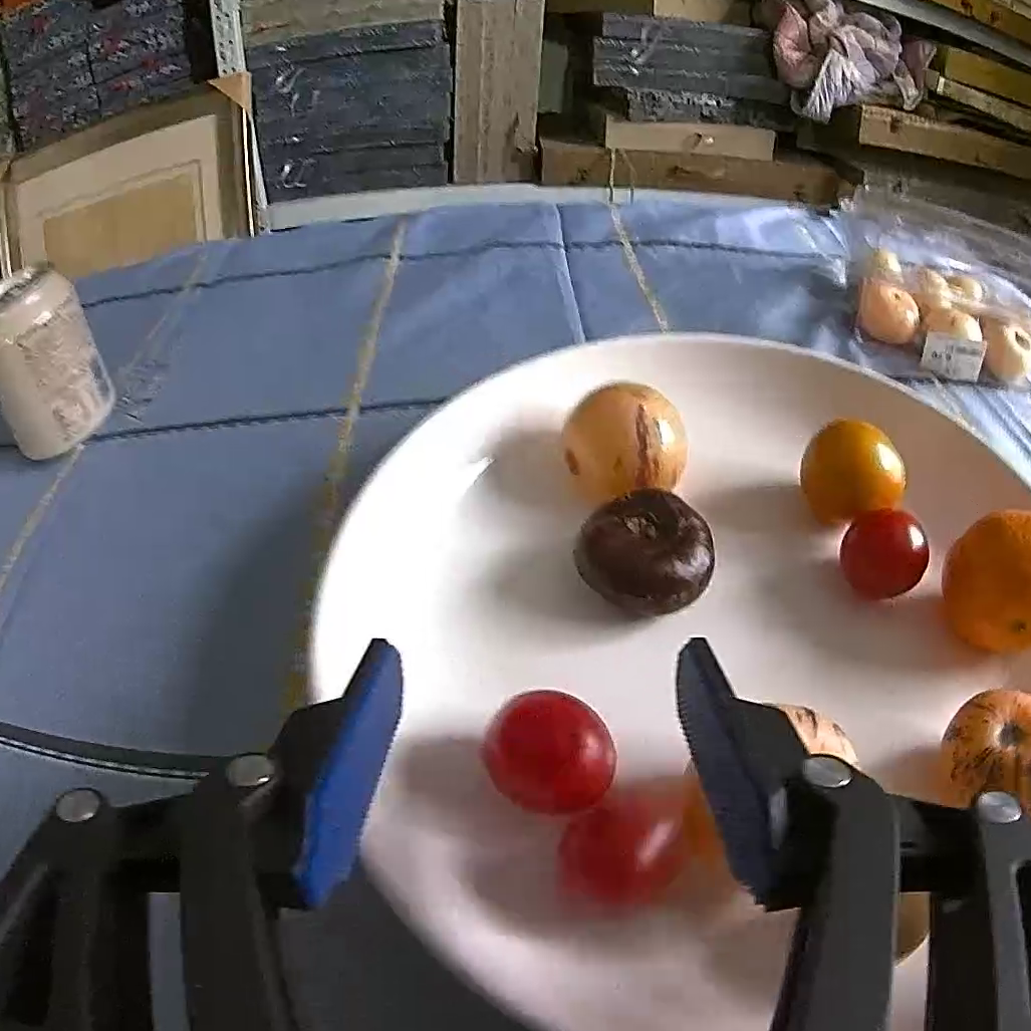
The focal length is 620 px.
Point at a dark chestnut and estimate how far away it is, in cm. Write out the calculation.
Pixel: (647, 552)
Edges: (597, 509), (698, 596)
Apparent span = √((698 − 597)² + (596 − 509)²) = 133 px
Actual span ≈ 4.1 cm
Distance = focal length × actual span / apparent span = 620 × 4.1 / 133 = 19.1 cm
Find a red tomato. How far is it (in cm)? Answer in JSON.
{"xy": [546, 747], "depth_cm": 13.0}
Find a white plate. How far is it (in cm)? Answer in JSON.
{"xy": [451, 556], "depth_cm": 19.5}
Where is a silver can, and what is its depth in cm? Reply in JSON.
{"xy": [33, 343], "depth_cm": 20.9}
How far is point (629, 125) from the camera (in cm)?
102.0
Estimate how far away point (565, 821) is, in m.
0.140
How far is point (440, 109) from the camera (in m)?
1.007
